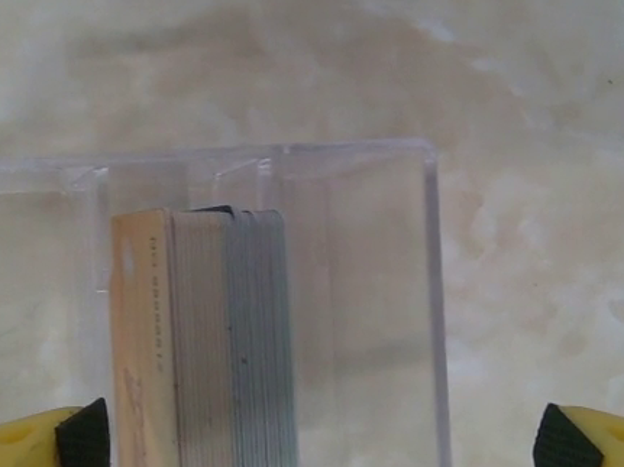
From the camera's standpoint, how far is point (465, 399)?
184mm

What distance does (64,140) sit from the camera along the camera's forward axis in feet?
0.533

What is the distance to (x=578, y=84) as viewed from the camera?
191 millimetres

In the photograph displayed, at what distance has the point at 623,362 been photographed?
19.4 centimetres

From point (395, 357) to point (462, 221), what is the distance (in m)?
0.048

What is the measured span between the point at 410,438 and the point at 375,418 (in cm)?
1.3

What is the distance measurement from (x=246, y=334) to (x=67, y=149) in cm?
9.2

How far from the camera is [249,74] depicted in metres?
0.171

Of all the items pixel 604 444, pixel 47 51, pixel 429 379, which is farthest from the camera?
pixel 429 379

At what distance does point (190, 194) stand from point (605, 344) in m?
0.147

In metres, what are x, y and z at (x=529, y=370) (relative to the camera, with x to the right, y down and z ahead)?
(0.072, 0.045, 0.188)

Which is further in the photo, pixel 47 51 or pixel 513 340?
pixel 513 340

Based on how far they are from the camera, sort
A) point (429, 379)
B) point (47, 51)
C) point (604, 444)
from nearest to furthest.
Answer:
1. point (604, 444)
2. point (47, 51)
3. point (429, 379)

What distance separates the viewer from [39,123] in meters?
0.161

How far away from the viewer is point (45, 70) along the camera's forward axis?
0.530ft

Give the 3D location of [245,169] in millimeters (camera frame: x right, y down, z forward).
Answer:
(-20, -19, 171)

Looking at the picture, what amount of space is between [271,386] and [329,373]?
0.072m

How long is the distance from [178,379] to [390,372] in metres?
0.094

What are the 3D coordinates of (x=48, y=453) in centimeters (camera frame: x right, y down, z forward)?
(-3.6, 3.0, 7.9)

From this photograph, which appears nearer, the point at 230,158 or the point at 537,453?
the point at 537,453

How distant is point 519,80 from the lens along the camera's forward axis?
18.7 centimetres

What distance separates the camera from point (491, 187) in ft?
0.608

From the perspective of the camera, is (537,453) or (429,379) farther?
(429,379)
